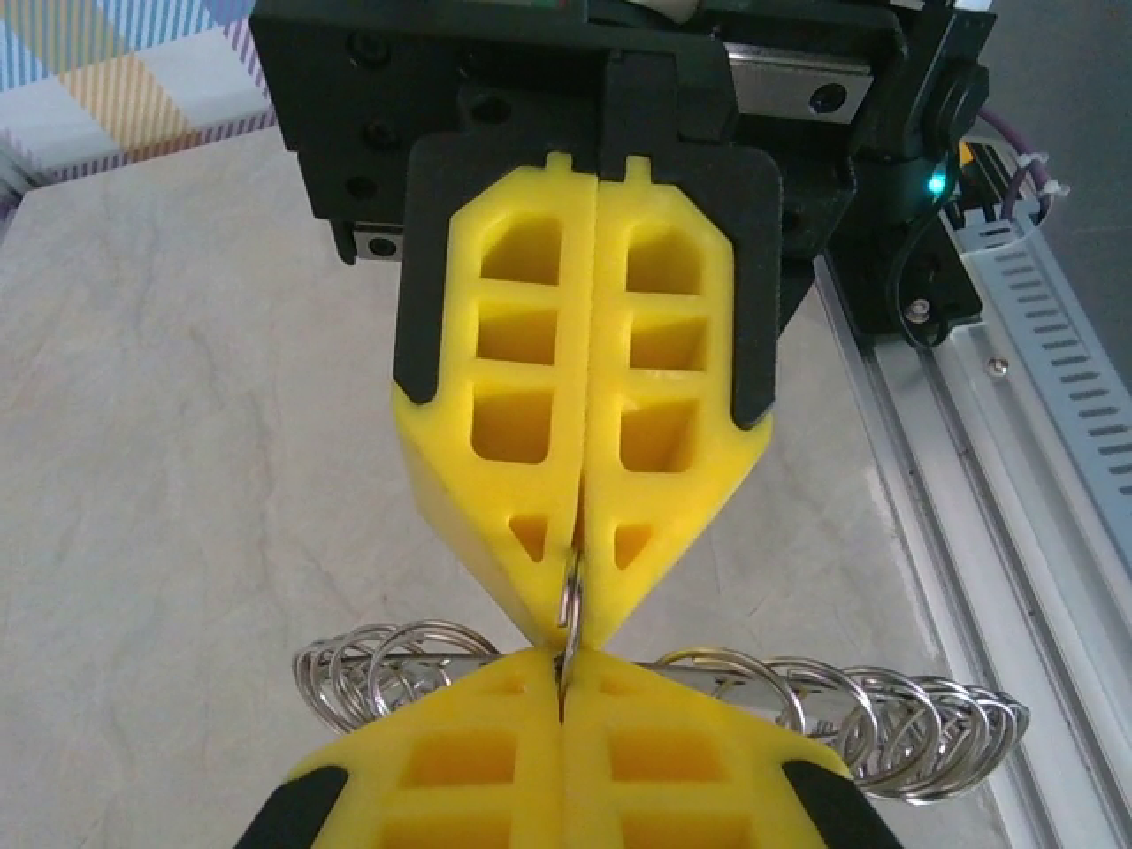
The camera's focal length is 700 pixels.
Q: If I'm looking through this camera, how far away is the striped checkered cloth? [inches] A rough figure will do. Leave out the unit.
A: 26
